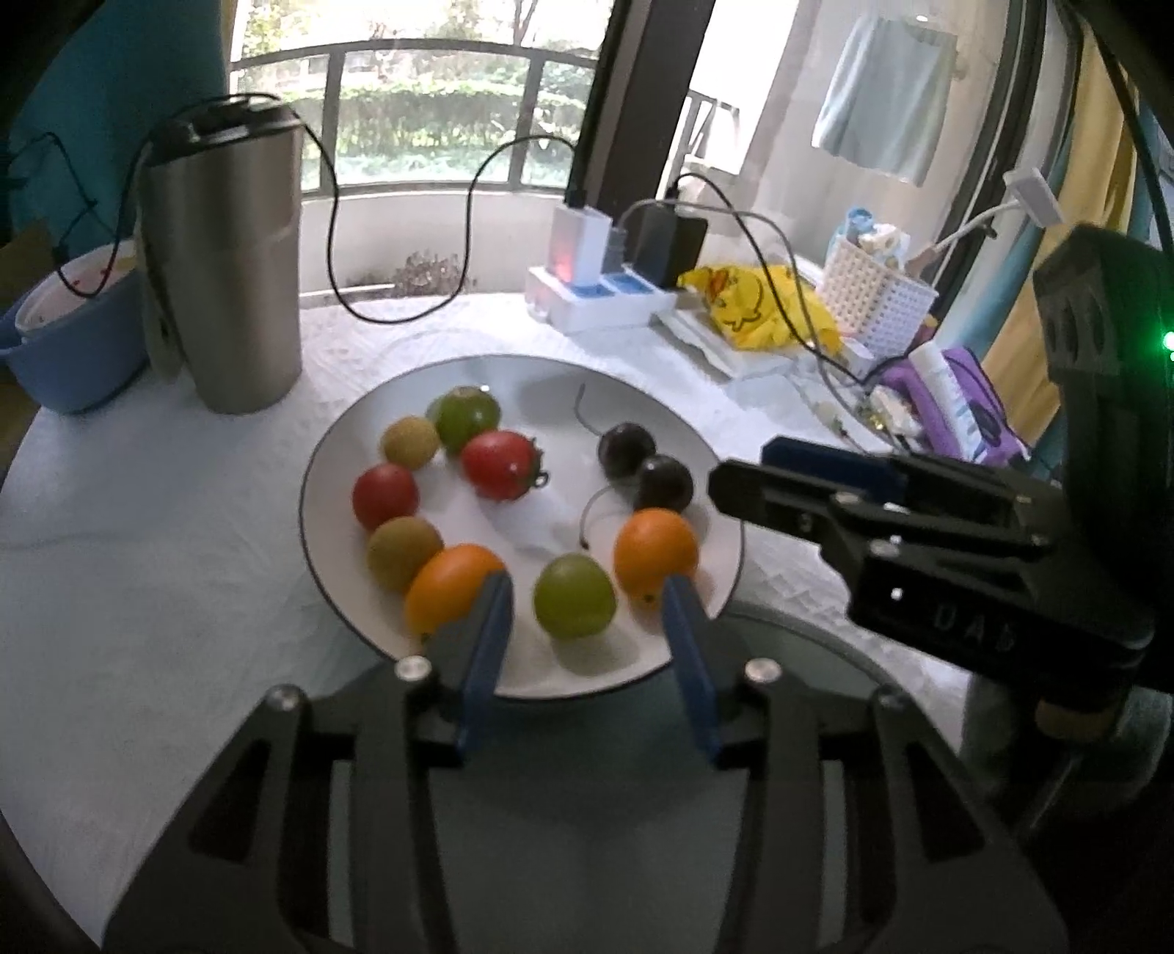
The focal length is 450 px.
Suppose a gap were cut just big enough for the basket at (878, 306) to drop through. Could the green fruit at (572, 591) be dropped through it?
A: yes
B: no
A
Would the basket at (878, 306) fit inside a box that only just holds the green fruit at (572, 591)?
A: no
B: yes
A
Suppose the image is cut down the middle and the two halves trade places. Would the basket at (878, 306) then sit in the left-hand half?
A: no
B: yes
B
